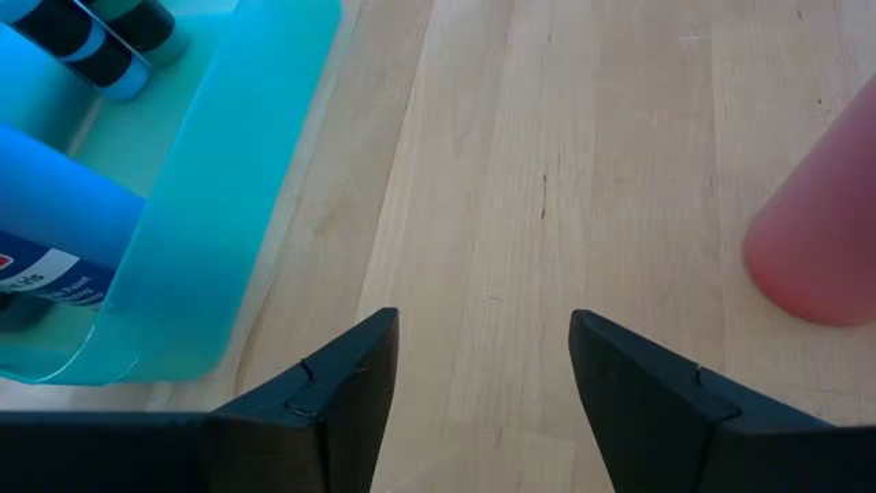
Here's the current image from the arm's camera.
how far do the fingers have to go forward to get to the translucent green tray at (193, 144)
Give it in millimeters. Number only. 74
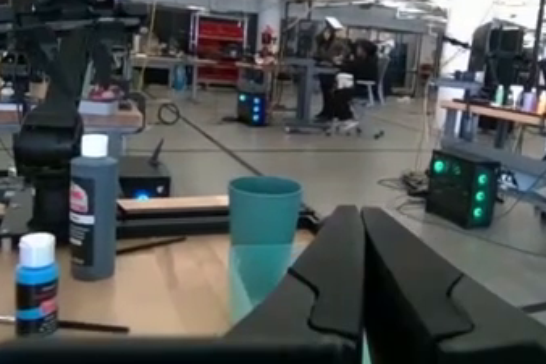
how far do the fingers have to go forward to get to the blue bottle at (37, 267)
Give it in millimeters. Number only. 277
